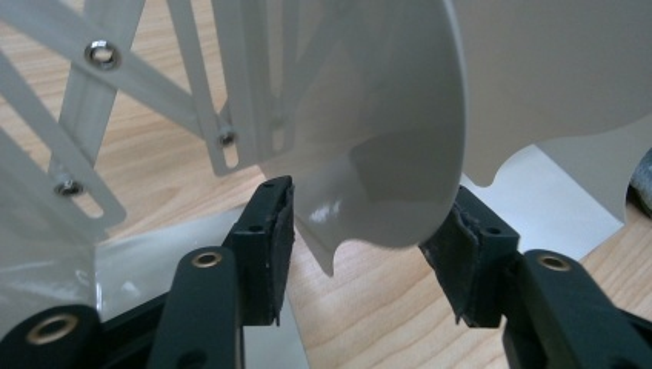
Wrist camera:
farther object (the spot at (202,335) | the spot at (432,246)) = spot at (432,246)
the spot at (179,214) camera range (inches) = 7.3
the spot at (394,63)/the spot at (634,292) farther from lens = spot at (634,292)
proximity winner the spot at (377,97) vs the spot at (609,282) = spot at (377,97)
distance the spot at (634,292) to the spot at (377,97) (inches) = 8.4
